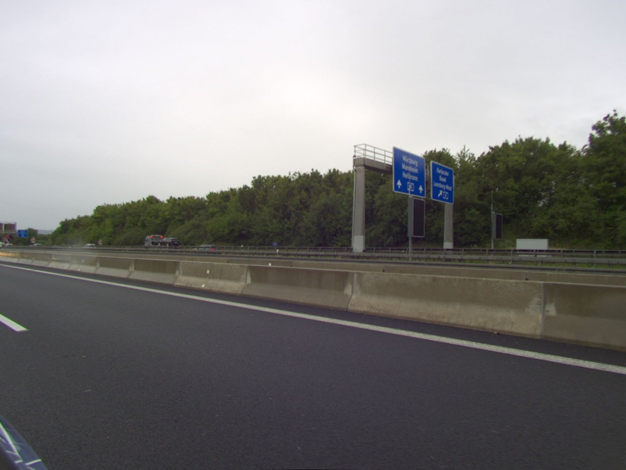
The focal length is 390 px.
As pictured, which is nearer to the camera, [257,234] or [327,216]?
[327,216]

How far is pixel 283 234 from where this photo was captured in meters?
62.5

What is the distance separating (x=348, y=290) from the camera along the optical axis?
26.8 feet

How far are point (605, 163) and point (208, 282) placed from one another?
40.8m

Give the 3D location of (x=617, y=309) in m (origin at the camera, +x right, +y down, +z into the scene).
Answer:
(4.06, 0.96, 5.23)

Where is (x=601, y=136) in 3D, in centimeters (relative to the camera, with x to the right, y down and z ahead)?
(2778, -921, 3772)

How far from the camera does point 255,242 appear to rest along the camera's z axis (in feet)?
216

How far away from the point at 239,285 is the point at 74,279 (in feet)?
31.4

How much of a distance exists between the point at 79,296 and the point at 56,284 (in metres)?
4.42

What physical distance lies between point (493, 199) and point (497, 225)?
19.4 ft

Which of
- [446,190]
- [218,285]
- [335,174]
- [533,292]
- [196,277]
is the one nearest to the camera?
[533,292]

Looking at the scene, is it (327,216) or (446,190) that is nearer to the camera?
(446,190)

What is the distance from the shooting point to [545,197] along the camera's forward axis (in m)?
39.6

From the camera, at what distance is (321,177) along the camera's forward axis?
68.1m

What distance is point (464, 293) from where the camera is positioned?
21.7 feet

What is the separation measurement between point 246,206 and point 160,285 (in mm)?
60264

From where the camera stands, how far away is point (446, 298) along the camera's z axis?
22.3ft

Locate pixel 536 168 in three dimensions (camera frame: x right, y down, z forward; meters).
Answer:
(23.59, -6.86, 41.31)

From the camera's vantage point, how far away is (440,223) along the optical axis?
145ft

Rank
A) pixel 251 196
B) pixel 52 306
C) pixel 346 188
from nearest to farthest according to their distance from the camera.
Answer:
1. pixel 52 306
2. pixel 346 188
3. pixel 251 196

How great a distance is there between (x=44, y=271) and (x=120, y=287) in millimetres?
11366

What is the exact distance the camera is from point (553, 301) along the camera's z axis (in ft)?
18.8

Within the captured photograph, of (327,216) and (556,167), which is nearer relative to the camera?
(556,167)
